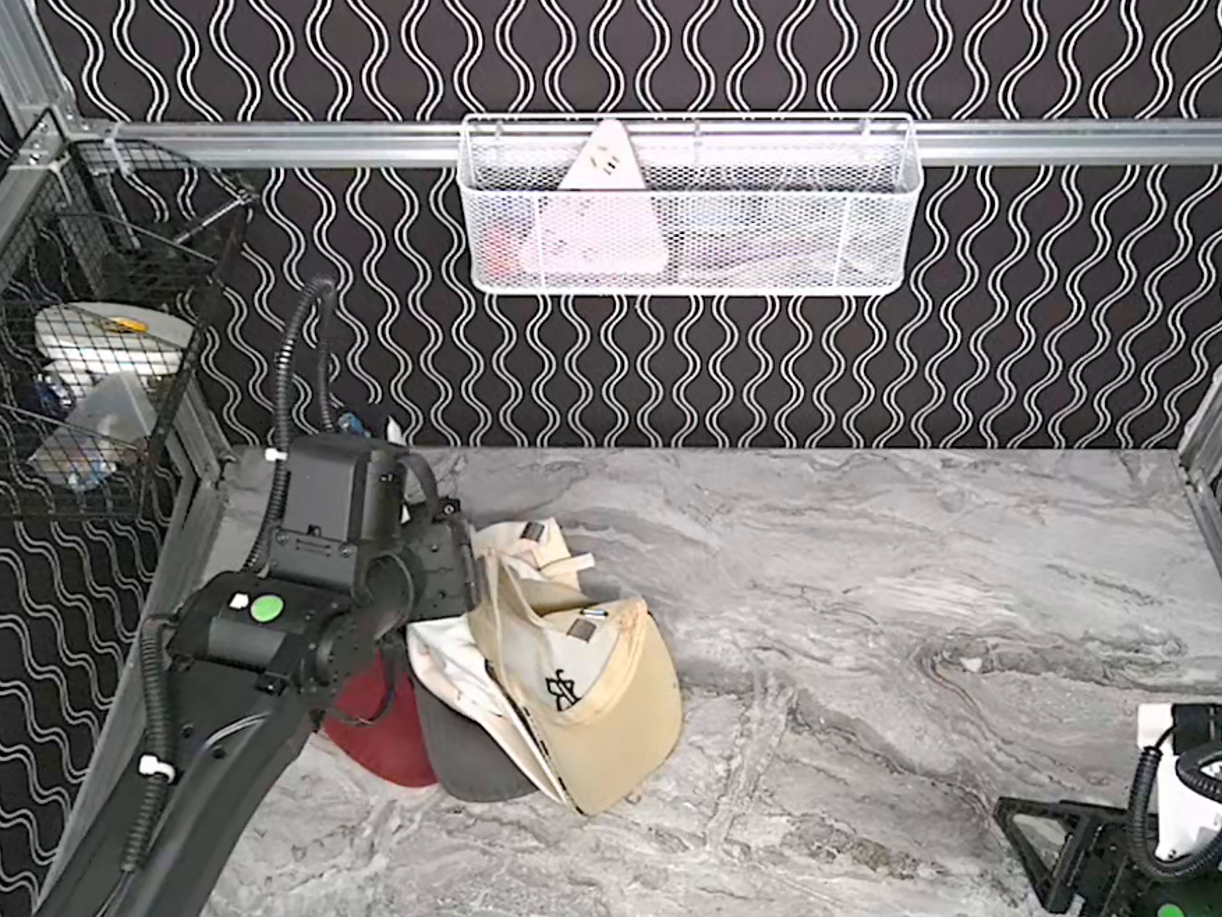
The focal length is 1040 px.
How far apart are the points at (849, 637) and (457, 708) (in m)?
0.420
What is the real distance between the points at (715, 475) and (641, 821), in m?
0.450
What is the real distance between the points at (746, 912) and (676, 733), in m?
0.172
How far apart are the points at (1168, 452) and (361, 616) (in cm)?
105.3
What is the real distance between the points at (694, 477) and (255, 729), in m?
0.795
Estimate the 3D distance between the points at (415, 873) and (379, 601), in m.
0.405
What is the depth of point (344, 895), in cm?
90.1
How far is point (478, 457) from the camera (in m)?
1.237
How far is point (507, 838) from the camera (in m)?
0.934
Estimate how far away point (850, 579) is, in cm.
112.1
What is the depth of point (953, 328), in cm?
114.2
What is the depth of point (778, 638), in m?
1.068
